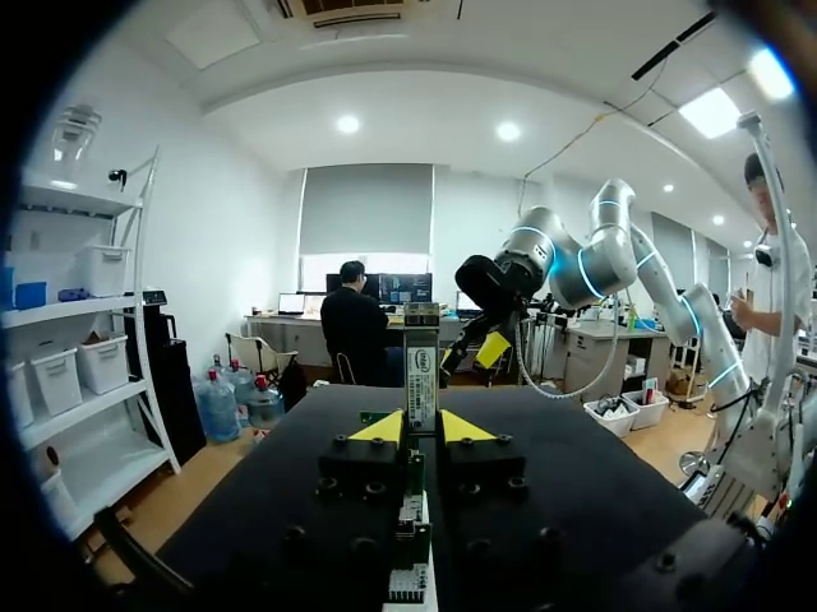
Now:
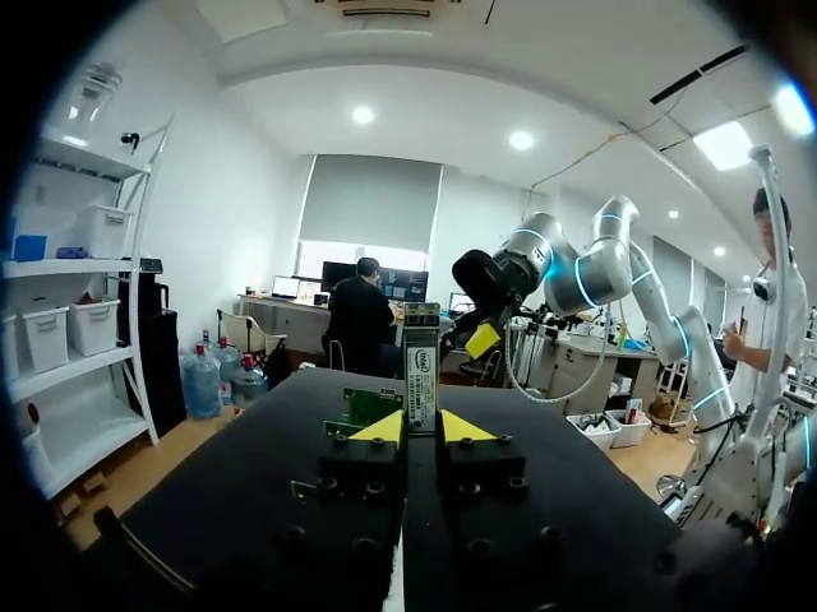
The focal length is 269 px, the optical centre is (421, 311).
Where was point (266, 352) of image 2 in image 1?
[278, 370]
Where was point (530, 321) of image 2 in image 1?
[538, 312]
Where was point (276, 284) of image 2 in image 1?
[282, 302]
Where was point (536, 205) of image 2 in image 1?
[531, 195]
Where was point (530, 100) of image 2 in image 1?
[512, 90]
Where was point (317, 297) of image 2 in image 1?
[321, 310]
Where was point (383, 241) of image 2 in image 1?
[384, 247]
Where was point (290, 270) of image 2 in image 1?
[294, 286]
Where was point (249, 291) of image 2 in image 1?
[255, 311]
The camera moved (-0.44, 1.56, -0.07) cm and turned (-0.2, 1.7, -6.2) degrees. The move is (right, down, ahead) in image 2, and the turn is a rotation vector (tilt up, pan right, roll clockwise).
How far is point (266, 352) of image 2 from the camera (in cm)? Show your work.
Same point in image 1: (278, 370)
Lens distortion: too large to triangulate
Estimated depth ≈ 198.0 cm
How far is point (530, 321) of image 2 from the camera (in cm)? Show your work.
Same point in image 1: (538, 312)
Lens distortion: too large to triangulate
Estimated depth ≈ 253.6 cm
